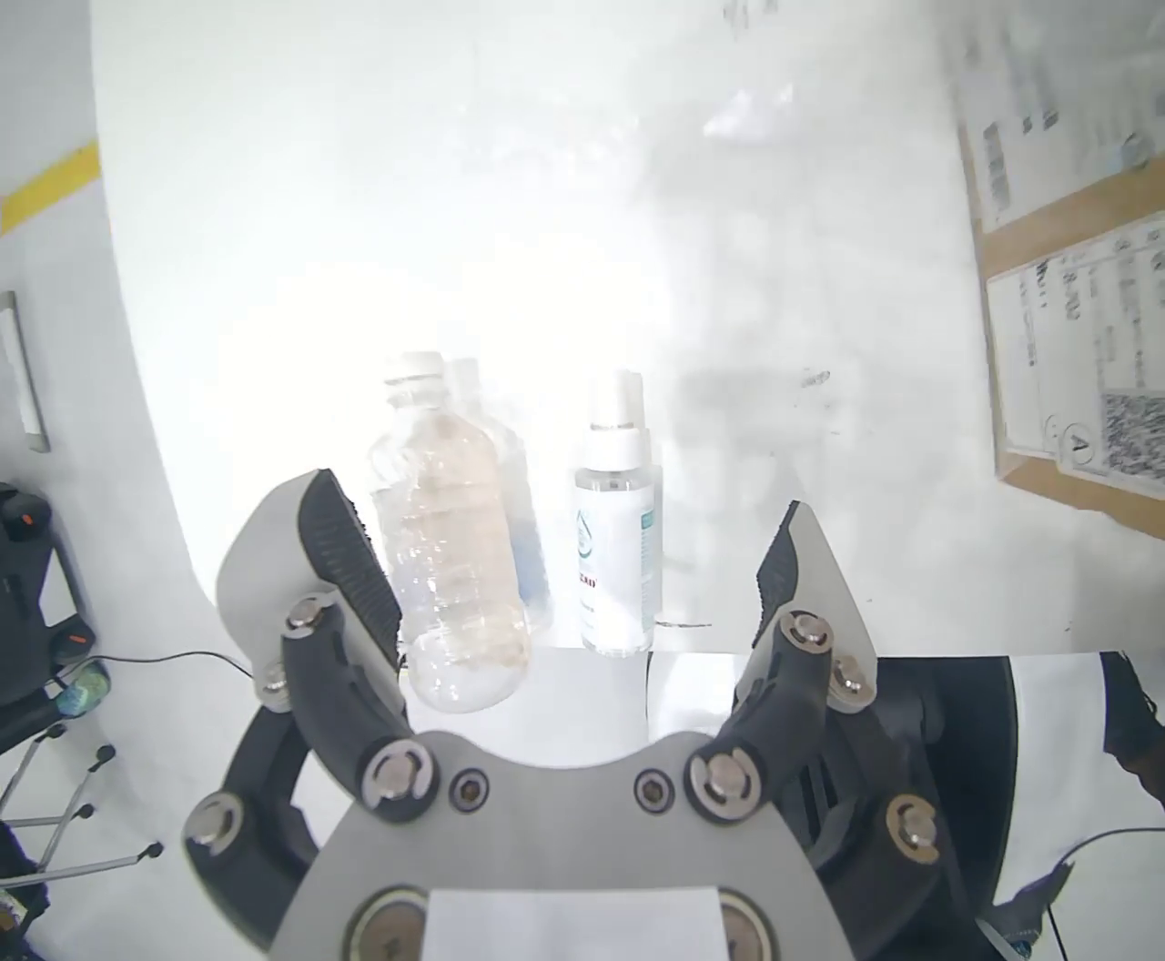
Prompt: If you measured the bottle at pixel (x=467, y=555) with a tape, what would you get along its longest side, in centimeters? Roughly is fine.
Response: About 18 centimeters.

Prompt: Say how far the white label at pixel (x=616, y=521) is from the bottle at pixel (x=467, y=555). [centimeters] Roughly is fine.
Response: About 8 centimeters.

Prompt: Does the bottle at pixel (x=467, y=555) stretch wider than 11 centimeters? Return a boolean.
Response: False

